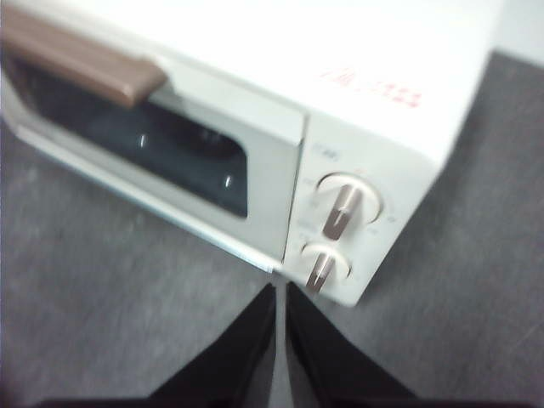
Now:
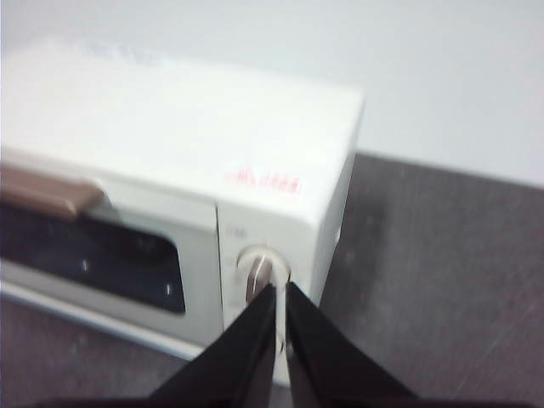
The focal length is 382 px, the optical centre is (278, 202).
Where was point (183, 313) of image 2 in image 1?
[244, 217]
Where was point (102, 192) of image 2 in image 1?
[167, 76]
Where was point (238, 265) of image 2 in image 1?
[319, 186]
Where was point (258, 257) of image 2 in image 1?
[347, 187]
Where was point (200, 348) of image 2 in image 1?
[257, 252]
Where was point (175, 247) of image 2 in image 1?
[245, 152]
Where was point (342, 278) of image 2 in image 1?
hidden
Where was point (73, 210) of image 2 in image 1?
[131, 96]
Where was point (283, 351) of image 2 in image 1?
[348, 277]
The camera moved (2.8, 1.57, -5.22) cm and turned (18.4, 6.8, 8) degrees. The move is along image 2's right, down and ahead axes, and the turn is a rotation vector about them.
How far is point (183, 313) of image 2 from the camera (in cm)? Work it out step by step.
Same point in image 1: (244, 217)
Lens distortion: small
Without the rotation = (244, 217) rotated by (-18.4, -6.8, -8) degrees = (205, 356)
Parallax in y = 356 − 313 = 43 px
Pixels from centre = 356 − 202 = 154 px
Depth = (focal length × move down − pixels from centre × move ahead) ÷ parallax = (382 × 1.57 − 154 × (-5.22)) ÷ 43 = (599.74 − (-803.88)) ÷ 43 = 1403.62 ÷ 43 = 32.6 cm
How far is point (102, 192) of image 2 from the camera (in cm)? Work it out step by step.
Same point in image 1: (167, 76)
Lens distortion: small
Without the rotation = (167, 76) rotated by (-18.4, -6.8, -8) degrees = (114, 220)
Parallax in y = 220 − 192 = 28 px
Pixels from centre = 220 − 202 = 18 px
Depth = (focal length × move down − pixels from centre × move ahead) ÷ parallax = (382 × 1.57 − 18 × (-5.22)) ÷ 28 = (599.74 − (-93.96)) ÷ 28 = 693.7 ÷ 28 = 24.8 cm
